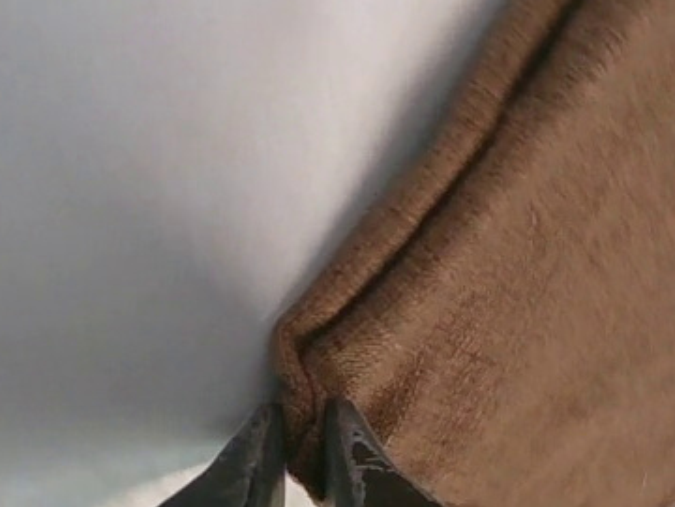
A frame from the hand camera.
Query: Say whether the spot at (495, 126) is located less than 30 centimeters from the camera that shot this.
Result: Yes.
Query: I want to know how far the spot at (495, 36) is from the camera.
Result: 14.4 centimeters.
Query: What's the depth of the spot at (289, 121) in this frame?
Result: 12.5 centimeters.
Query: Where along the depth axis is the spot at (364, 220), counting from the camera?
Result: 14.3 centimeters.
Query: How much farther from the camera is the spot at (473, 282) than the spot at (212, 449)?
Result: 2.1 centimeters.
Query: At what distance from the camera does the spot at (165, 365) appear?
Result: 12.7 centimeters.
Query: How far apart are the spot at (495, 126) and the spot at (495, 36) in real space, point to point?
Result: 1.6 centimeters.
